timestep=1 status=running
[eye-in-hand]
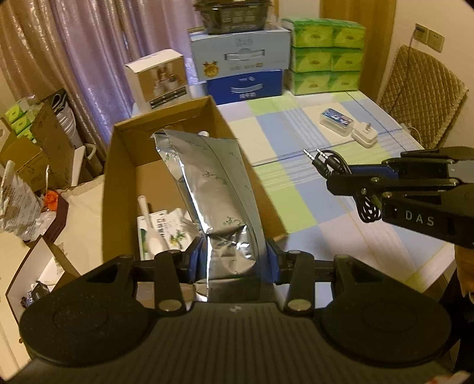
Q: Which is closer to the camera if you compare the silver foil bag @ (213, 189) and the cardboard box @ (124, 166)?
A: the silver foil bag
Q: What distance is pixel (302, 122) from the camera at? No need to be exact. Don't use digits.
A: fifty-six centimetres
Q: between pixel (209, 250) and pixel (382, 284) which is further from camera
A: pixel (209, 250)
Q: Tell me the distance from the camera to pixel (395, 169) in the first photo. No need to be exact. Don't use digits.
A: sixteen centimetres
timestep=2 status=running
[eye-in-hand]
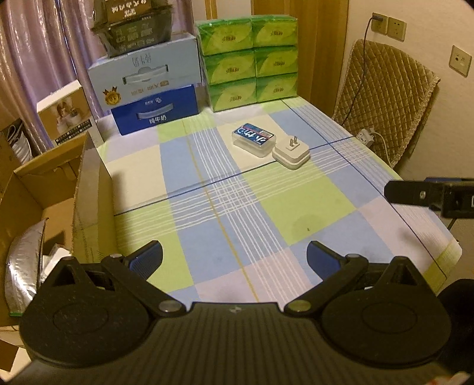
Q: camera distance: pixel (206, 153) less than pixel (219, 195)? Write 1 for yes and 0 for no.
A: 0
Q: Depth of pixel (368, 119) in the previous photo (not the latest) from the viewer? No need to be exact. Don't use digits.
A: fifty-seven centimetres
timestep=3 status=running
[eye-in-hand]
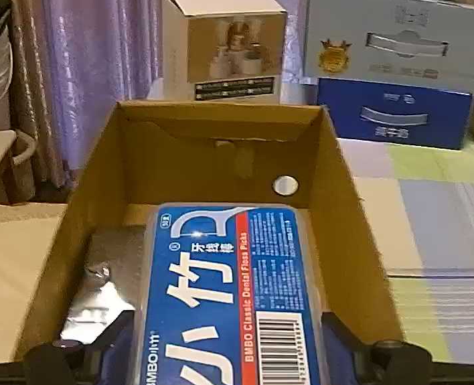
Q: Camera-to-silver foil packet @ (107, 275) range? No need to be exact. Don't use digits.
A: thirty-four centimetres
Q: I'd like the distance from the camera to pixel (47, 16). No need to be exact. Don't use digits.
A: one hundred fifty-four centimetres
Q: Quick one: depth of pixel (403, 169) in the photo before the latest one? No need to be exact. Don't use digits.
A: eighty centimetres
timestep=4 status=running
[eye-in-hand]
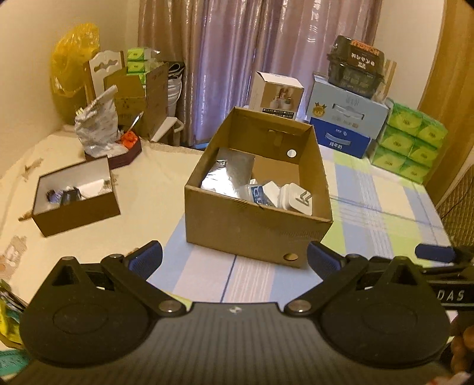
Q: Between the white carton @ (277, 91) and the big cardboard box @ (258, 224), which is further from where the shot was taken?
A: the white carton
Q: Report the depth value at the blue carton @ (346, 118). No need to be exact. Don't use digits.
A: sixty-four centimetres
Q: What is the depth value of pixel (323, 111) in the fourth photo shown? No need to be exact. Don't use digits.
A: sixty-six centimetres
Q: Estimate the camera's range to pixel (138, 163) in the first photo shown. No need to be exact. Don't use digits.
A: forty-nine centimetres
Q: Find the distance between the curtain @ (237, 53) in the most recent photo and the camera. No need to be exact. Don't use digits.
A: one hundred forty-five centimetres
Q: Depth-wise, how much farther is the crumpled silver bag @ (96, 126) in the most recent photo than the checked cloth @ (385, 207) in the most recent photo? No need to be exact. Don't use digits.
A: thirty-seven centimetres
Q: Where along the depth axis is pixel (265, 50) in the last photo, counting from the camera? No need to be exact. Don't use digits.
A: one hundred thirty-eight centimetres
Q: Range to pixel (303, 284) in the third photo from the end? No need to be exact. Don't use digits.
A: twenty-seven centimetres
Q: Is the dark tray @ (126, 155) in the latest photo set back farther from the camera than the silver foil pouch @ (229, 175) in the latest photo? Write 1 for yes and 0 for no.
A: 1
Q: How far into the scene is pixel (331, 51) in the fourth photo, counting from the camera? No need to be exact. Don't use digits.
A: fifty-six centimetres
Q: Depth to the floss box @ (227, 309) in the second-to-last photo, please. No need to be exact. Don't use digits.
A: fourteen centimetres
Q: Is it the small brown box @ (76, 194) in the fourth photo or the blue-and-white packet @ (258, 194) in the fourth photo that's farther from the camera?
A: the small brown box
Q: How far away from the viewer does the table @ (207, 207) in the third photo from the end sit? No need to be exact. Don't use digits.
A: thirty-eight centimetres
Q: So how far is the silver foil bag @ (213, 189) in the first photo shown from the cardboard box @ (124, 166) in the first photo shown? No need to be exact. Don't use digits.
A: thirty-seven centimetres
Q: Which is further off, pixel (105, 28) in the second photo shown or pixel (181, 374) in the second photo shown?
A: pixel (105, 28) in the second photo shown
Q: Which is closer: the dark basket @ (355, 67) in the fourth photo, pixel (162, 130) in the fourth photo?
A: the dark basket @ (355, 67) in the fourth photo
